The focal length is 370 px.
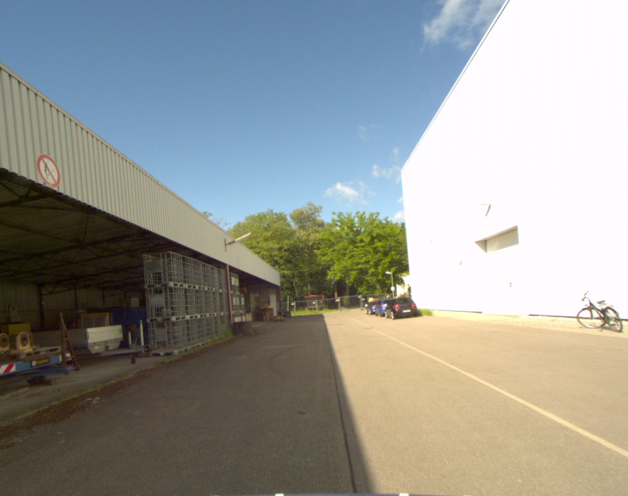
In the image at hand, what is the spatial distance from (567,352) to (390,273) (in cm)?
4582

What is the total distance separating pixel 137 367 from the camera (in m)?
9.89

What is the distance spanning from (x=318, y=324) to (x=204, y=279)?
11330mm

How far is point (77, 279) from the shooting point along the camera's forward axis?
77.3 ft

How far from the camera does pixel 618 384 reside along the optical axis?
19.8ft

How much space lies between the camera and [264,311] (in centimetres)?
3619

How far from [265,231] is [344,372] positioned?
50146 mm

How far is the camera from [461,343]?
12.1 m

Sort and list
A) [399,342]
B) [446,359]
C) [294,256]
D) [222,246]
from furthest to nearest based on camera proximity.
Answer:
[294,256], [222,246], [399,342], [446,359]

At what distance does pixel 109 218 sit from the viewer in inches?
338

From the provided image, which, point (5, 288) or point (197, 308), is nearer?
point (197, 308)

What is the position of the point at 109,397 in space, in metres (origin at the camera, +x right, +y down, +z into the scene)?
(-4.06, 2.92, 6.57)

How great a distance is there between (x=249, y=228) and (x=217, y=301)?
126ft

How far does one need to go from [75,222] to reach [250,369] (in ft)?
30.2

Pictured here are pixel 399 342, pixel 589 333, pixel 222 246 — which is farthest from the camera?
pixel 222 246

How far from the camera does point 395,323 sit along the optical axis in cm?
2237

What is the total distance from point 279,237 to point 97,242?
46235 mm

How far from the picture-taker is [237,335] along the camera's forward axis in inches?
736

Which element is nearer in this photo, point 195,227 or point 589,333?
point 589,333

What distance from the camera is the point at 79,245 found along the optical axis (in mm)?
16522

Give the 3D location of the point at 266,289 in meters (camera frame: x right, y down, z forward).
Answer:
(-6.21, 5.24, 45.98)

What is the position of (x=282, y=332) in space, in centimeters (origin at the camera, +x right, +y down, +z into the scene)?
(-193, 491, 2083)

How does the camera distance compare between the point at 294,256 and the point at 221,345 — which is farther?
the point at 294,256
